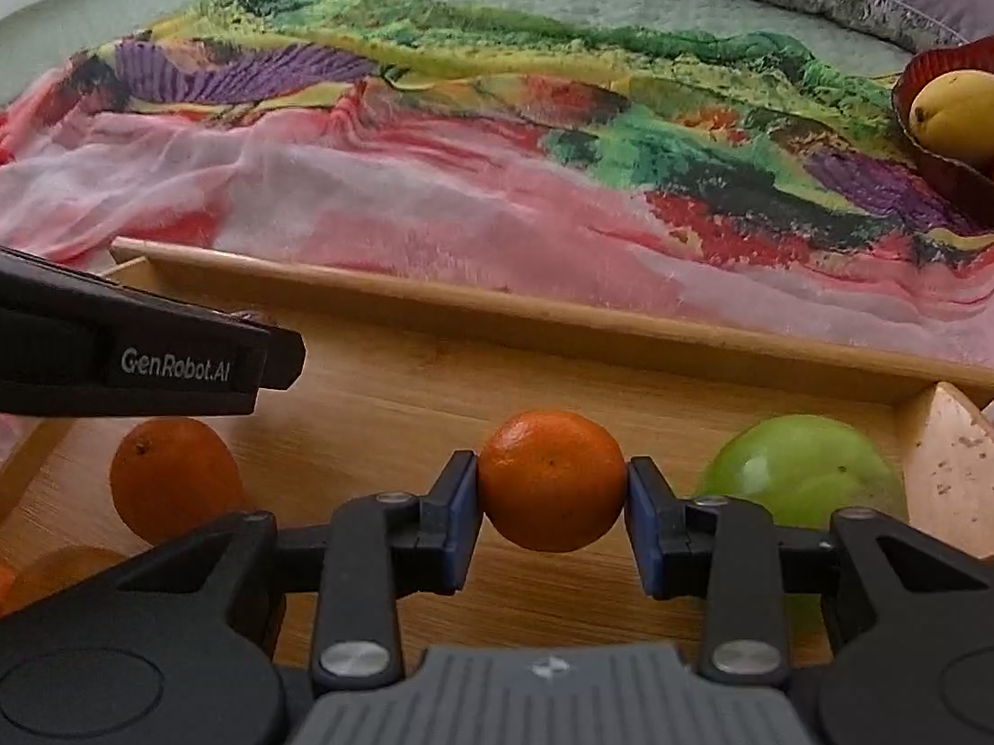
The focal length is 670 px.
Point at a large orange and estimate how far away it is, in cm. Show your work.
Position in the image: (549, 472)
Opposite edges: (552, 412), (552, 551)
Size in pixels = 551 − 412 = 139 px
Physical size ≈ 2.9 cm
Depth = focal length × physical size ÷ size in pixels = 670 × 2.9 ÷ 139 = 14.0 cm
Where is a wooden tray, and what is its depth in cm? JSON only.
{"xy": [414, 370], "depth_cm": 22.9}
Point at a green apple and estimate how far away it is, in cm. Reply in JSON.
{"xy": [809, 468], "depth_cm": 14.0}
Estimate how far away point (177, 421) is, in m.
0.168
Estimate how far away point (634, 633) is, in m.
0.158
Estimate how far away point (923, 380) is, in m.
0.209
